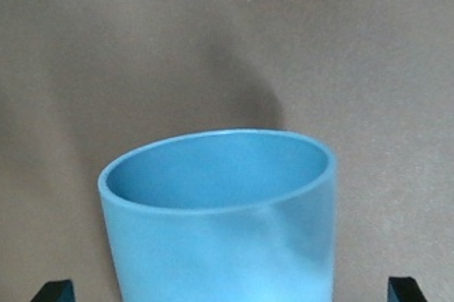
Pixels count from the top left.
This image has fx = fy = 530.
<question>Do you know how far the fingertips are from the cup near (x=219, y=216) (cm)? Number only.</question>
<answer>4.0</answer>
